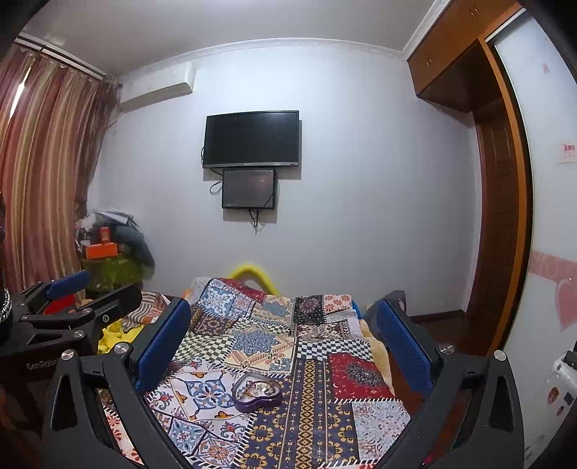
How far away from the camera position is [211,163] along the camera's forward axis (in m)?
1.578

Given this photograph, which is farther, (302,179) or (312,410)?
(302,179)

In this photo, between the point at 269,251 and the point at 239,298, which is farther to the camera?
the point at 269,251

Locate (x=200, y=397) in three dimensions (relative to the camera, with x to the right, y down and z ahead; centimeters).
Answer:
(-16.7, 32.6, 35.3)

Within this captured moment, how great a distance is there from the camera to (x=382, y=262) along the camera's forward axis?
1.633 m

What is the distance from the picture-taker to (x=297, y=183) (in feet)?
5.312

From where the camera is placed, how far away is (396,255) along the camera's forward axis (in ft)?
5.306

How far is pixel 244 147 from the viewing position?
5.069 ft

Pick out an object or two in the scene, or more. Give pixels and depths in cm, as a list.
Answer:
- heart-shaped jewelry box [257,391]: 38.4 cm

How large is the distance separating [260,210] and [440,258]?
5.258ft

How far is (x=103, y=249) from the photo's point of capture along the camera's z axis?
1304 millimetres

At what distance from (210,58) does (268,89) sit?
2.474 ft

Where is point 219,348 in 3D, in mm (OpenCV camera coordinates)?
(-168, 299, 540)

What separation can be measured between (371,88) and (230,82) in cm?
121.6

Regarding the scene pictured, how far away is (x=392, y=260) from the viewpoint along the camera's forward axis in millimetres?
1624

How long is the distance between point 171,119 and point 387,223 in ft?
6.754

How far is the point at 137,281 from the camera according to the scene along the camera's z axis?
169.4 centimetres

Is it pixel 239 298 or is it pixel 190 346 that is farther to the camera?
pixel 239 298
